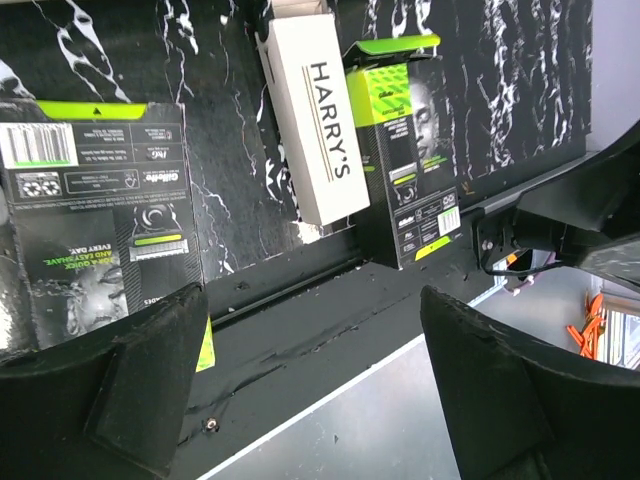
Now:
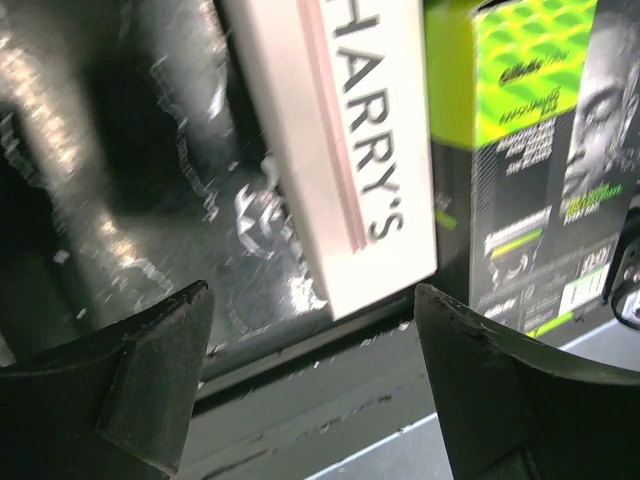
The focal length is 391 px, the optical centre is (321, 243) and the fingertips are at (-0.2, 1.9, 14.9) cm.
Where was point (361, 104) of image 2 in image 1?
[325, 109]
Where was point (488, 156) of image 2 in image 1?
[381, 128]
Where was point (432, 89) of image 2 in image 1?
[353, 104]
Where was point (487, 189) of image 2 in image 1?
[384, 145]
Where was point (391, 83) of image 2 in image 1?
[336, 102]
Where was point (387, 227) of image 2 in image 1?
[342, 171]
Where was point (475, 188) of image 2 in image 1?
[379, 143]
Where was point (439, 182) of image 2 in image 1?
[362, 149]
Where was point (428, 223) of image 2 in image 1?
[361, 173]
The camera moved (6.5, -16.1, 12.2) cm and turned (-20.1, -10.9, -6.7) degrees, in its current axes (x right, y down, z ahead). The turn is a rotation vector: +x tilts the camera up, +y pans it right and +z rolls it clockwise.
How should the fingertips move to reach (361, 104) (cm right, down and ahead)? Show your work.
Same point in image 1: (325, 109)
Lens distortion: small
Corrected for the turn = (325, 109) rotated by (20.1, 10.9, 6.7) degrees = (440, -74)
Disparity in y = -74 - 104 = -178 px
Pixels from centre = -74 - 243 = -317 px
Depth = (focal length * move down - pixels from centre * move ahead) / disparity = (391 * (-16.1) - (-317) * 12.2) / (-178) = (-6295.1 - (-3867.4)) / (-178) = -2427.7 / (-178) = 13.6 cm
Right of the camera = (x - centre x) * depth / focal length = (361 - 321) * 13.6 / 391 = 1.4 cm
Down from the camera = (y - centre y) * depth / focal length = (104 - 243) * 13.6 / 391 = -4.8 cm
From the fingertips = (right, down, depth) - fingertips = (1.4, -4.8, 13.6) - (-0.2, 1.9, 14.9) = (1.6, -6.7, -1.3) cm
Is that point where the fingertips would close? no
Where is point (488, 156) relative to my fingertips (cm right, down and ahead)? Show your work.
Same point in image 1: (381, 128)
Lens distortion: small
Corrected for the turn = (381, 128) rotated by (20.1, 10.9, 6.7) degrees = (508, -44)
Disparity in y = -44 - 156 = -200 px
Pixels from centre = -44 - 243 = -287 px
Depth = (focal length * move down - pixels from centre * move ahead) / disparity = (391 * (-16.1) - (-287) * 12.2) / (-200) = (-6295.1 - (-3501.4)) / (-200) = -2793.7 / (-200) = 14.0 cm
Right of the camera = (x - centre x) * depth / focal length = (488 - 321) * 14.0 / 391 = 6.0 cm
Down from the camera = (y - centre y) * depth / focal length = (156 - 243) * 14.0 / 391 = -3.1 cm
From the fingertips = (right, down, depth) - fingertips = (6.0, -3.1, 14.0) - (-0.2, 1.9, 14.9) = (6.2, -5.0, -0.9) cm
Is that point where the fingertips would close? no
